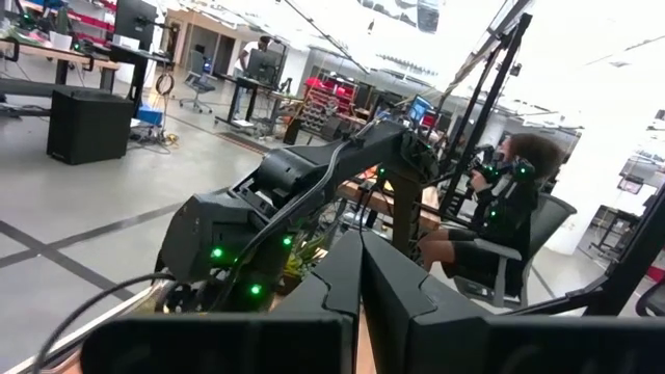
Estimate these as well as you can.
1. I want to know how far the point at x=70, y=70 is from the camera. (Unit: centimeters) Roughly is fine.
Its depth is about 326 cm.
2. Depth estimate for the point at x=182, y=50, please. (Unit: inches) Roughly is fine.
200 in, roughly.
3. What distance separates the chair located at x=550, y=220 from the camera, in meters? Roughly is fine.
The chair located at x=550, y=220 sits about 1.76 m away.
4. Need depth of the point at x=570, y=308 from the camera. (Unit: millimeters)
Depth: 623 mm.
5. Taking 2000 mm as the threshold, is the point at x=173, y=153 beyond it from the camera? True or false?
true
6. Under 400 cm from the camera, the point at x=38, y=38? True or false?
true
